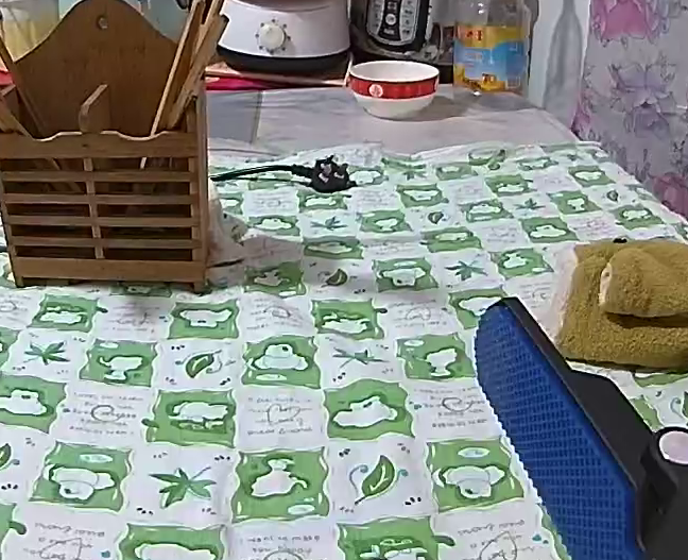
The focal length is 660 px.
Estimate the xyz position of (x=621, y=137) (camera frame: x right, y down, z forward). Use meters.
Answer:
(0.357, -0.158, 0.765)

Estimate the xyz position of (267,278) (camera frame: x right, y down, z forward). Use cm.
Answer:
(-5.4, -0.1, 46.2)

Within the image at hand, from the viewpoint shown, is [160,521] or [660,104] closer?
[160,521]

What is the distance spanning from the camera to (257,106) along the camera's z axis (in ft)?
2.872

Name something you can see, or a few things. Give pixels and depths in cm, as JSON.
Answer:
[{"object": "slatted wooden utensil holder", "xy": [105, 193], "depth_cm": 40.8}, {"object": "green-and-white checked tablecloth", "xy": [211, 464], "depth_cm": 30.6}, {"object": "red-and-white bowl", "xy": [392, 87], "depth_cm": 79.3}]

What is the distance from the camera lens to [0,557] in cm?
23.8

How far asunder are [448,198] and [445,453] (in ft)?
1.054

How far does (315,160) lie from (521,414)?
1.916ft

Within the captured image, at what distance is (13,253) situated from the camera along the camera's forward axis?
16.59 inches

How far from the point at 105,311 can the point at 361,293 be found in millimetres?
172

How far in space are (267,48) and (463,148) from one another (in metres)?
0.409

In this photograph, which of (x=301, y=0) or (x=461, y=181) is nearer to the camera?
(x=461, y=181)

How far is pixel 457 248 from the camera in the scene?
50.5 cm

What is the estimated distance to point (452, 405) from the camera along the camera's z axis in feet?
1.142

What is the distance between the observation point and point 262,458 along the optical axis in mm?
314

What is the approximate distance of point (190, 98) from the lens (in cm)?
38.1

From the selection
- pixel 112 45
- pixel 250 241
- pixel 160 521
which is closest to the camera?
pixel 160 521

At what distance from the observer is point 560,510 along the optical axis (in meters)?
0.092
